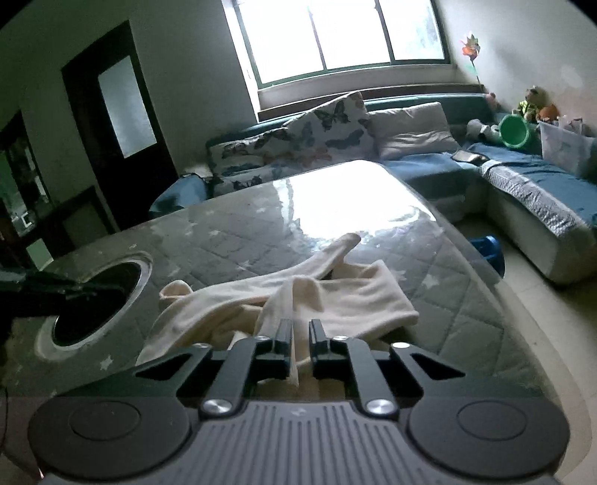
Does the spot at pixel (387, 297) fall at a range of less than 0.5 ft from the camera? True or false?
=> false
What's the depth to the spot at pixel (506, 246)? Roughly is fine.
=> Looks like 4 ft.
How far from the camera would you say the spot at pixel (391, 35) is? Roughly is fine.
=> I'd estimate 7 ft.
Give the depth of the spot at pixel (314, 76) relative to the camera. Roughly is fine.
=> Close to 7 ft.
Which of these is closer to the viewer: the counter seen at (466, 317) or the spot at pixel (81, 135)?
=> It looks like the counter seen at (466, 317) is nearer.
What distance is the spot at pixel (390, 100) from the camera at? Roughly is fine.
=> About 6 ft from the camera.
